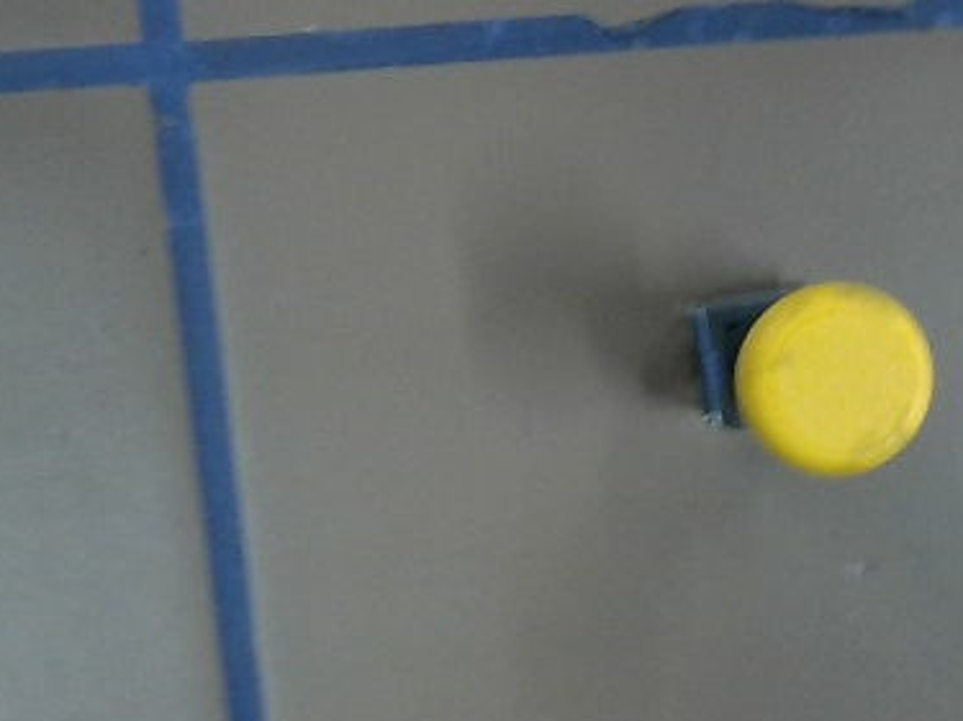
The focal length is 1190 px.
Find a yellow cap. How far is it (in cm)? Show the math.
Pixel: (833, 370)
Edge pixels: (767, 446), (905, 308)
Size in pixels = √((905 − 767)² + (446 − 308)²) = 195 px
Actual size ≈ 3.8 cm
Distance from the camera = focal length × actual size ÷ size in pixels = 1190 × 3.8 ÷ 195 = 23.2 cm
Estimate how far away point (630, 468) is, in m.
0.311
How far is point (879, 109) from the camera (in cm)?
30.3
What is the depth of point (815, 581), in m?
0.317
